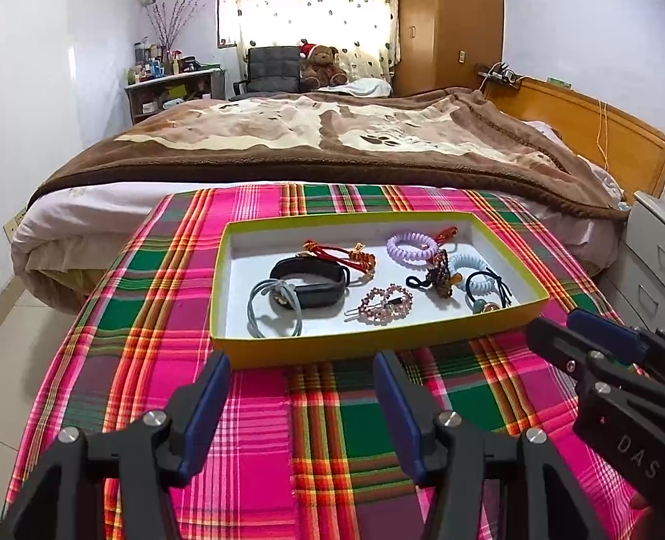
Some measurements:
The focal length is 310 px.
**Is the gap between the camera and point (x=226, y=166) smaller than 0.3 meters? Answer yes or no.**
No

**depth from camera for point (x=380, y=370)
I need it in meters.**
About 0.109 meters from the camera.

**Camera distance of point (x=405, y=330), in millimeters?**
Roughly 200 millimeters from the viewpoint.

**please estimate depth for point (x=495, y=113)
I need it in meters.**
It's about 1.332 meters away.

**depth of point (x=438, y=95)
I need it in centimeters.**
About 167.8 centimeters.

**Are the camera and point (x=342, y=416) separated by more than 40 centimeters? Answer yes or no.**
No

